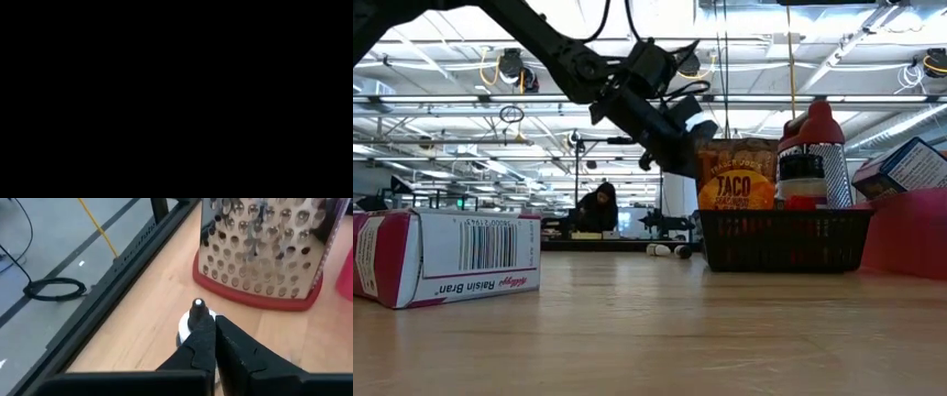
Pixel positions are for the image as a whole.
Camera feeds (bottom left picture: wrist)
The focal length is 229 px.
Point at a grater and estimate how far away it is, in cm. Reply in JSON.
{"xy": [274, 225], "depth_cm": 19.0}
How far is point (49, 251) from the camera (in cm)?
161.9
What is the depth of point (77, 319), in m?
0.239
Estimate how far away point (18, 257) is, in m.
1.602
